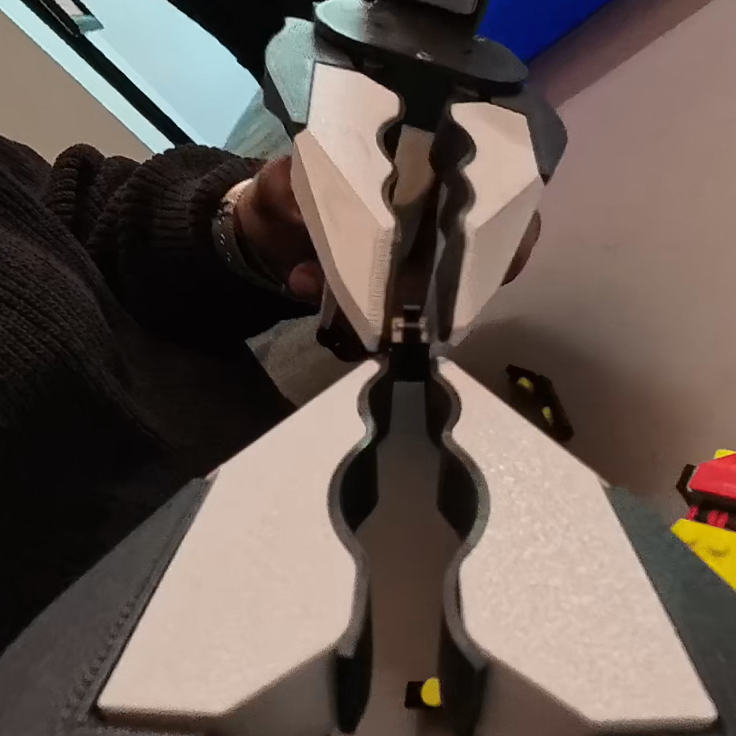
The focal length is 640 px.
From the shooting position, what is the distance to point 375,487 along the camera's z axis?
4.49 inches

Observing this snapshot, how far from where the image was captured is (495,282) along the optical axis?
14.7cm

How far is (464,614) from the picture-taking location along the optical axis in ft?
0.24

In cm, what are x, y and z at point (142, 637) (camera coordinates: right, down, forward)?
(-2.5, 3.0, 7.1)

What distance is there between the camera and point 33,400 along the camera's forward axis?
9.80 inches

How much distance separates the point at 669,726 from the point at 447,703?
28mm

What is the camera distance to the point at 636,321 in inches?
9.37

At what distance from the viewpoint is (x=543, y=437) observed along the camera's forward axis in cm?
10.2

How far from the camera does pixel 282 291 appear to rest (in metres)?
0.33

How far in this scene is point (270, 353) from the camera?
47.4cm

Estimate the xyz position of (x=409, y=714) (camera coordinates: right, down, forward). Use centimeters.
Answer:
(1.4, 11.5, 20.1)

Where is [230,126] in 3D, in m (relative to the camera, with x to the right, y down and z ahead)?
(-0.959, -1.711, 4.819)

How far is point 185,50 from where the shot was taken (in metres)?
4.73
